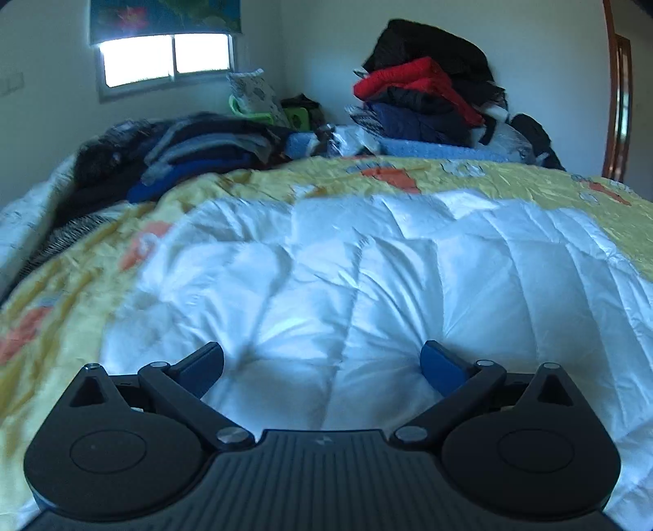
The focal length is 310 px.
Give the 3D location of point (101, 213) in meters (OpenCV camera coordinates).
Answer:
(-0.492, -0.126, 0.537)

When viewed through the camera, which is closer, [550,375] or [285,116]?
[550,375]

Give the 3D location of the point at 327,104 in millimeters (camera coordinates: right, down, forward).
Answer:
(38, -1351, 2218)

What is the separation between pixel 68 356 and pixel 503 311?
312 mm

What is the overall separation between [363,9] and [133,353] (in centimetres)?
250.7

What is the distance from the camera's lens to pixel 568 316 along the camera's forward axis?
12.4 centimetres

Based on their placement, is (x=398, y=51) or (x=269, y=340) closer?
(x=269, y=340)

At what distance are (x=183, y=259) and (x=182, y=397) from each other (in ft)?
0.530

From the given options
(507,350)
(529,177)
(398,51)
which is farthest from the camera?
(398,51)

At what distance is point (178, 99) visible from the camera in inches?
64.07

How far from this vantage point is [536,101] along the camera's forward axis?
1.354 m

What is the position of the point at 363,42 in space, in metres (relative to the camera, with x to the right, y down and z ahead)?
(0.297, -1.683, 1.776)

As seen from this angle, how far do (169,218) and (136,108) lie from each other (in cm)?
170.8

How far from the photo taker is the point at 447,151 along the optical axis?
0.673m

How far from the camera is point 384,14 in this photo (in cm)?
156.6

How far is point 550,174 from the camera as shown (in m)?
0.545

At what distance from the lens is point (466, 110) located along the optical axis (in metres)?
1.287

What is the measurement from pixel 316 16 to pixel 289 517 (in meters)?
2.783

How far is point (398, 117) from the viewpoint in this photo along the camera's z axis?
130.3 cm

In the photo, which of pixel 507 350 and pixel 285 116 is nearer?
pixel 507 350

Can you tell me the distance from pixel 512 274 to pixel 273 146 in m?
0.570

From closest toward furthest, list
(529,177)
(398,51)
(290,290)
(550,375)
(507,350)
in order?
(550,375), (507,350), (290,290), (529,177), (398,51)

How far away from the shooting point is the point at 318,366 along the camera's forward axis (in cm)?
13.0
